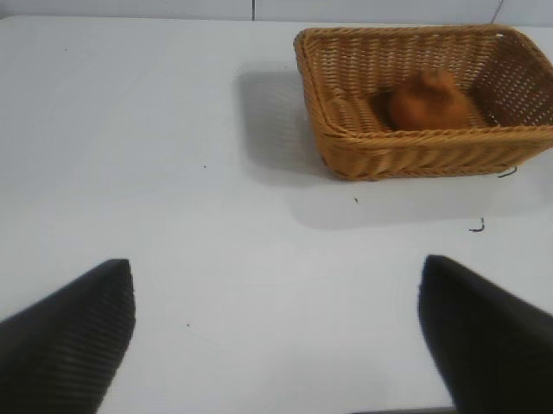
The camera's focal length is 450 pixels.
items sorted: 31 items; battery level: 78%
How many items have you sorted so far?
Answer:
I have sorted 31 items so far.
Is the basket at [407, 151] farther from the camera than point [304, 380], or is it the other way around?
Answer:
the basket at [407, 151]
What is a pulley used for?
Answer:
A pulley is used to change the direction of a pulling force and can make heavy loads easier to lift.
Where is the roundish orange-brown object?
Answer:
inside the brown basket
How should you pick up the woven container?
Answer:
Grip it gently by the rim and keep it level so that nothing rolls out.
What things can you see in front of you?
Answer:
a brown woven basket, a roundish orange-brown object, a white surface and dark gripper fingers
